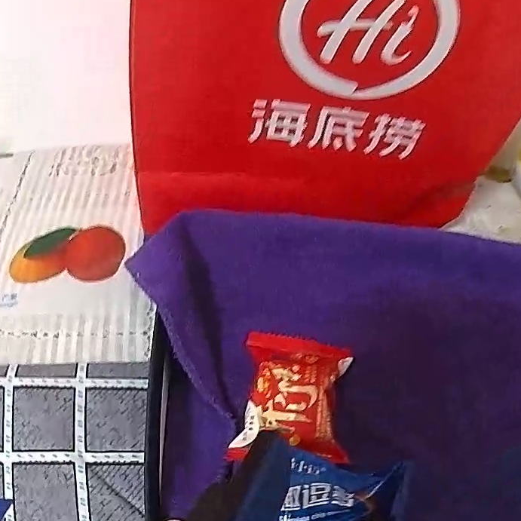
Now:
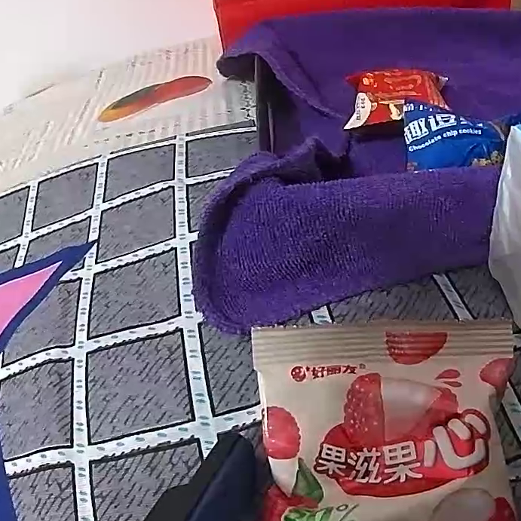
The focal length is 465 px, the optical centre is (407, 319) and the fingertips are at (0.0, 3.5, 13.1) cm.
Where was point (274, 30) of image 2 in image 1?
[186, 248]
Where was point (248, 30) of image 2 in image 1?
[159, 234]
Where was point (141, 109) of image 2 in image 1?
[51, 276]
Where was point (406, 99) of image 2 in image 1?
[295, 429]
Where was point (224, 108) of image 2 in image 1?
[127, 325]
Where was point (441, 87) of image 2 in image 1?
[337, 389]
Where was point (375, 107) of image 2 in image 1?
[263, 429]
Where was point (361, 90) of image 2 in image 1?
[254, 396]
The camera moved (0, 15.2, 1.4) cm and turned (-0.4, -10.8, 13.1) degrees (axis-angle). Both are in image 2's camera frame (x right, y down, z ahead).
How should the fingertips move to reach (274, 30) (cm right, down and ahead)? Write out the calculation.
In image 1: (186, 248)
Lens distortion: too large to triangulate
Depth by eye ≈ 23.4 cm
Right of the camera ≈ -8.1 cm
Down from the camera ≈ -17.6 cm
Offset = (right, down, depth) - fingertips = (-8.1, -17.6, 23.4) - (0.0, 3.5, 13.1) = (-8.1, -21.1, 10.3) cm
Between the fingers? no
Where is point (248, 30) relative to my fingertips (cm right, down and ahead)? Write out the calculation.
In image 1: (159, 234)
Lens distortion: too large to triangulate
Depth by eye ≈ 22.6 cm
Right of the camera ≈ -9.5 cm
Down from the camera ≈ -17.3 cm
Offset = (right, down, depth) - fingertips = (-9.5, -17.3, 22.6) - (0.0, 3.5, 13.1) = (-9.5, -20.8, 9.5) cm
Between the fingers? no
